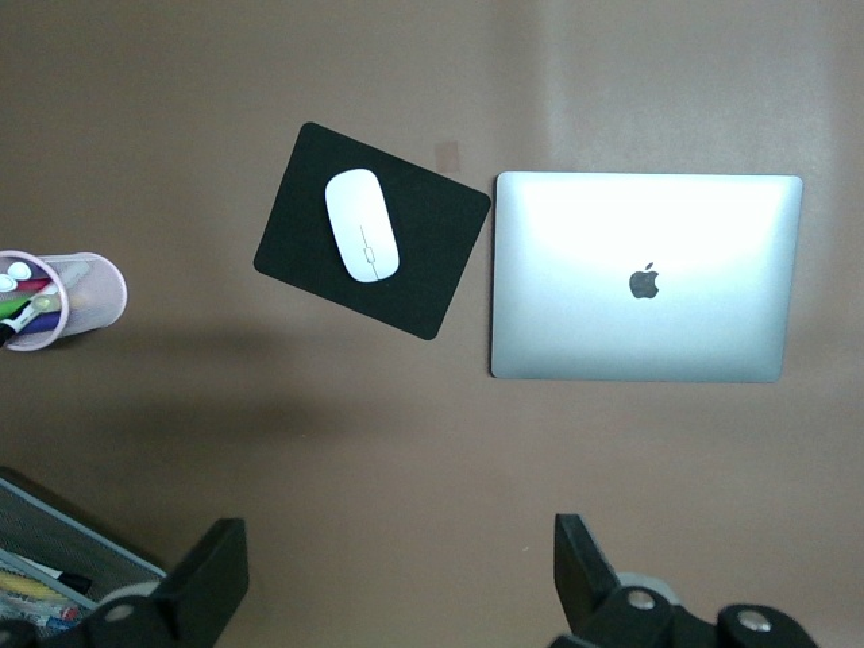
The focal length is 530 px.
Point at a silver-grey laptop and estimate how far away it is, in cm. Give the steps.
Location: (635, 277)
Edges: (494, 274), (791, 279)
Size in pixels = sqrt((791 - 494)**2 + (279 - 274)**2) = 297 px
True size ~ 30.2 cm
Distance from the camera = focal length * true size / size in pixels = 530 * 30.2 / 297 = 53.9 cm
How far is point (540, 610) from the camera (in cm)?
60.1
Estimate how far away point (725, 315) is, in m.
0.535
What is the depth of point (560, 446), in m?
0.569
